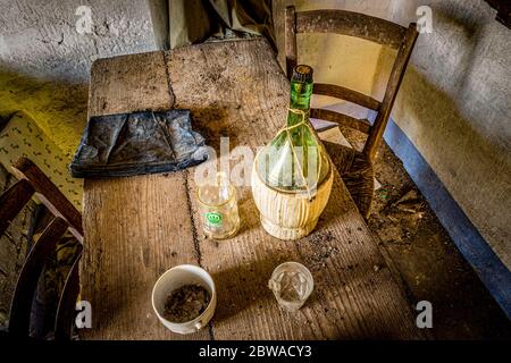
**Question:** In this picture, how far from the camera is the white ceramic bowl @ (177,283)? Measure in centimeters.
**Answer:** 91cm

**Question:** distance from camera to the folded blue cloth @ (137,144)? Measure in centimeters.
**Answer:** 116cm

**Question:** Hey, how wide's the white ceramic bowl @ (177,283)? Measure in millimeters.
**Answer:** 124mm

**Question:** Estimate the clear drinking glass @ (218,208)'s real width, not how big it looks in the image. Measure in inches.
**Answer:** 3in

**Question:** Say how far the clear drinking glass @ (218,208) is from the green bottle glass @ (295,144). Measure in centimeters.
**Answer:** 19cm

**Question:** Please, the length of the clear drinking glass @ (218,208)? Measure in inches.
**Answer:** 5in

